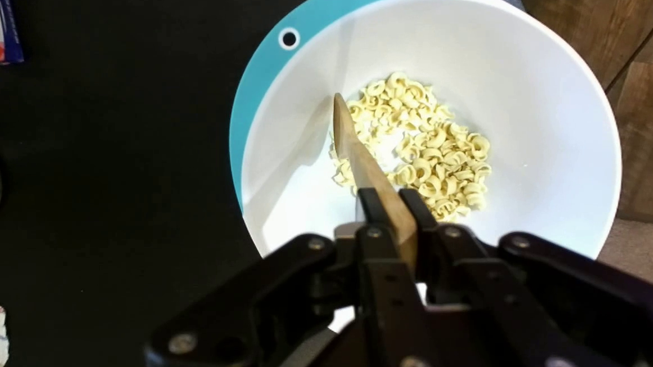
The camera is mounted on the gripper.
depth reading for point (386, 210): 15.0 cm
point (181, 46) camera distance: 43.4 cm
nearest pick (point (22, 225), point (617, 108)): point (22, 225)
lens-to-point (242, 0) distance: 42.4 cm
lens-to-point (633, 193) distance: 132.3 cm
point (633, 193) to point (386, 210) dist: 150.5 cm
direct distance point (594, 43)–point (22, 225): 141.7 cm
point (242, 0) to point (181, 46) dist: 8.1 cm
